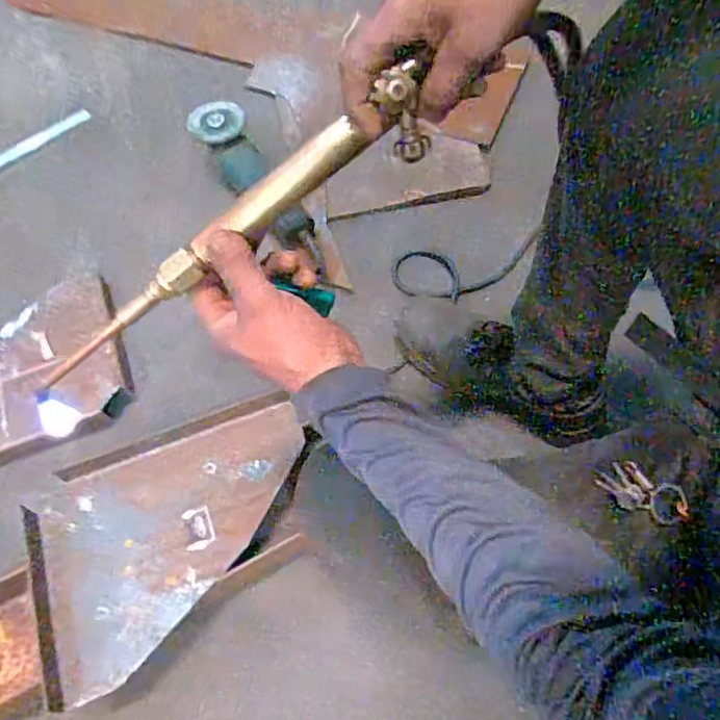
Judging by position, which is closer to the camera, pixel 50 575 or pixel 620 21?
pixel 620 21

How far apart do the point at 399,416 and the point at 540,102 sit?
11.33 inches

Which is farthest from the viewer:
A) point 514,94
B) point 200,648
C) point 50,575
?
point 200,648

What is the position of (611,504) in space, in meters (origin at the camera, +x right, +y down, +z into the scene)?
(0.196, 0.112, 0.462)

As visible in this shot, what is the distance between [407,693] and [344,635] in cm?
9.8

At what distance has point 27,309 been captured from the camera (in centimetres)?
90.7

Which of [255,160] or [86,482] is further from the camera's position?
[255,160]

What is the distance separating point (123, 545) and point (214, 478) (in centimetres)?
12.3

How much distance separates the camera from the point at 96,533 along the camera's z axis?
2.214 feet

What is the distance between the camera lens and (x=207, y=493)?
27.73 inches

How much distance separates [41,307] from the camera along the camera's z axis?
92.4cm

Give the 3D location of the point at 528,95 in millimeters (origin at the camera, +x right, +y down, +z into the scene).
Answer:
(132, -209, 468)

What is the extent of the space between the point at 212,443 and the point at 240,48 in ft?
2.623

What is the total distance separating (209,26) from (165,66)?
124 mm

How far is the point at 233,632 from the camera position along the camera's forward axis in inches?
28.29

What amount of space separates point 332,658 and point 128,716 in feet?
0.787

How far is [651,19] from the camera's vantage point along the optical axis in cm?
39.7

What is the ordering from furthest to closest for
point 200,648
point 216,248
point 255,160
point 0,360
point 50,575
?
1. point 255,160
2. point 0,360
3. point 200,648
4. point 50,575
5. point 216,248

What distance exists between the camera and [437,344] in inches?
30.86

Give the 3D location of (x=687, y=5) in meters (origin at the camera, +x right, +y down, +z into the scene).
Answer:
(0.212, -0.230, 0.385)

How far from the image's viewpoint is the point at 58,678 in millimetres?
601

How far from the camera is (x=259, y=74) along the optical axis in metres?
1.117
